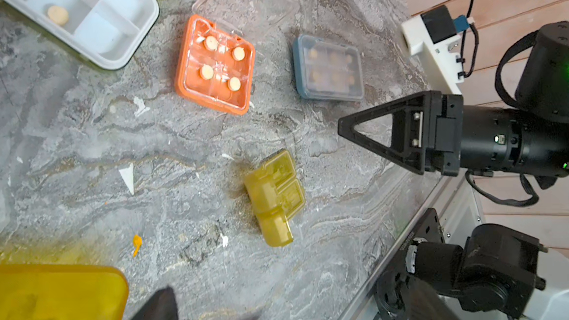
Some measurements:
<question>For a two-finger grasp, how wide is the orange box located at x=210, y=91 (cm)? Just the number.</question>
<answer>6.5</answer>
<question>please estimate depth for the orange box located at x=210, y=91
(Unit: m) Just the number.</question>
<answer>0.268</answer>
